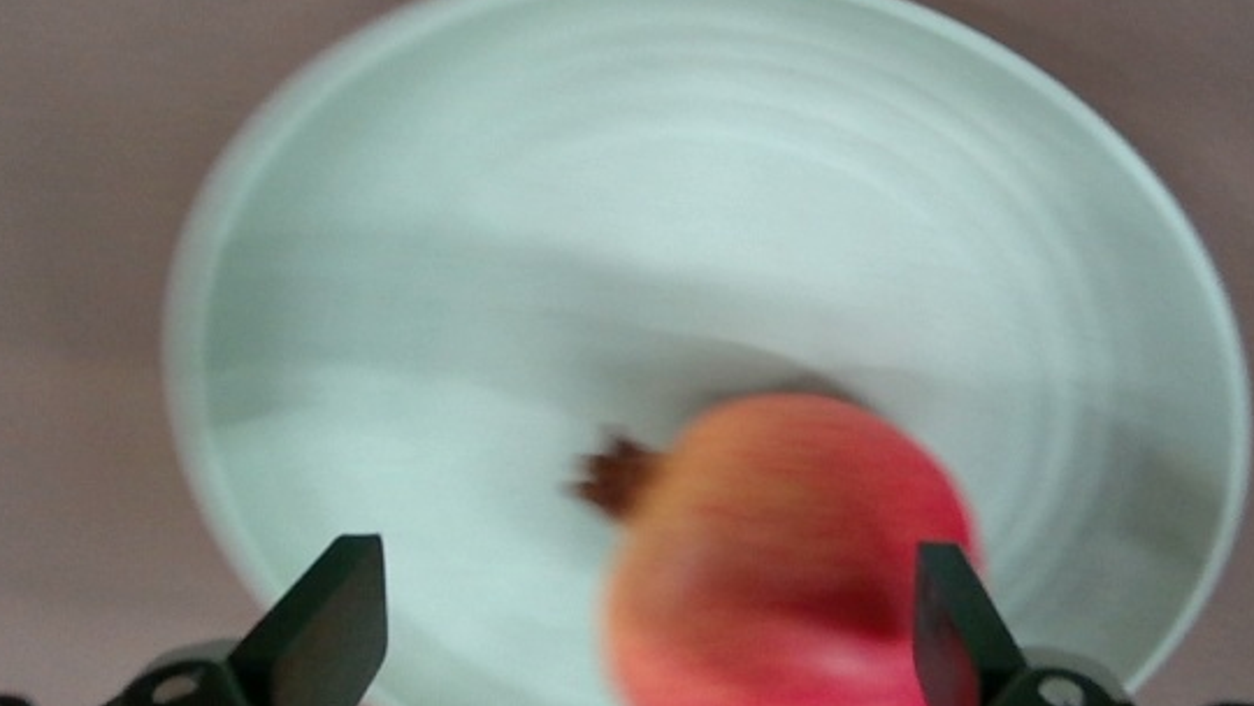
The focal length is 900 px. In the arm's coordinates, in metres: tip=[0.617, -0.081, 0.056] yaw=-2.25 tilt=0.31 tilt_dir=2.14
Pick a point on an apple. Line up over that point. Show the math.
Apple: at (779, 604)
Going straight down, the gripper lands at: (657, 560)
Gap right in the picture ≈ 0.022 m
Gap up in the picture ≈ 0.003 m
Picture right, in the arm's axes = (cos(yaw), sin(yaw)) = (cos(-2.25), sin(-2.25)) = (-0.628, -0.778)
Picture up, in the arm's axes = (-sin(yaw), cos(yaw)) = (0.778, -0.628)
Move = gap right × picture right + gap up × picture up = 0.022 × (-0.628, -0.778) + 0.003 × (0.778, -0.628) = (-0.011, -0.019) m
Target = tip + move = (0.617, -0.081) + (-0.011, -0.019) = (0.606, -0.100) m
Length of the move = √((-0.011)² + (-0.019)²) = 0.022 m
Already lined up (within 0.02 m)? 0.022 ≥ 0.02, so no
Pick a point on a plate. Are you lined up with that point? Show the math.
Plate: at (551, 186)
Going straight down, the gripper lands at: (657, 560)
Gap right in the picture ≈ -0.029 m
Gap up in the picture ≈ 0.053 m
Picture right, in the arm's axes = (cos(yaw), sin(yaw)) = (cos(-2.25), sin(-2.25)) = (-0.628, -0.778)
Picture up, in the arm's axes = (-sin(yaw), cos(yaw)) = (0.778, -0.628)
Move = gap right × picture right + gap up × picture up = -0.029 × (-0.628, -0.778) + 0.053 × (0.778, -0.628) = (0.059, -0.011) m
Target = tip + move = (0.617, -0.081) + (0.059, -0.011) = (0.676, -0.092) m
Length of the move = √(0.059² + (-0.011)²) = 0.060 m
Lined up (within 0.02 m)? 0.060 ≥ 0.02, so no
